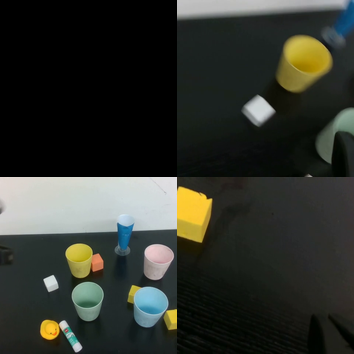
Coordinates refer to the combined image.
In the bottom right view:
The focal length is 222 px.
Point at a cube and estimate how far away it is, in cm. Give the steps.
Pixel: (189, 214)
Opposite edges: (181, 237), (196, 191)
Size in pixels = √((196 − 181)² + (237 − 191)²) = 48 px
Actual size ≈ 5.0 cm
Distance from the camera = focal length × actual size ÷ size in pixels = 222 × 5.0 ÷ 48 = 23.1 cm
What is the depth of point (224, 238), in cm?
25.5
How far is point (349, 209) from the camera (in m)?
0.314
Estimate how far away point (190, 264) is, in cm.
23.5
